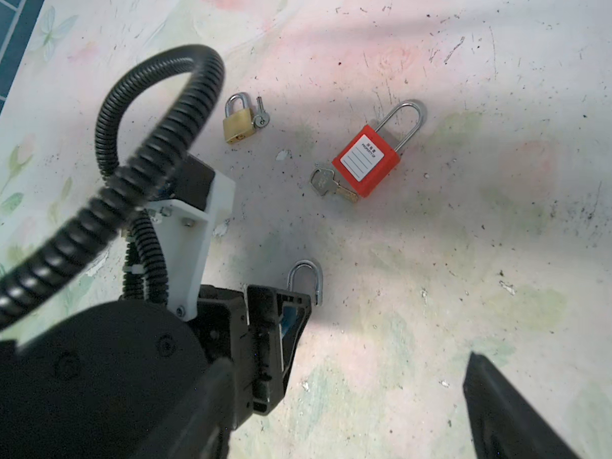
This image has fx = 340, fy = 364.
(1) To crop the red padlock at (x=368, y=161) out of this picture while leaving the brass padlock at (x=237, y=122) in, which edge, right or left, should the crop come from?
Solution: right
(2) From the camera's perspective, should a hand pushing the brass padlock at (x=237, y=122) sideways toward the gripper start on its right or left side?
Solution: left
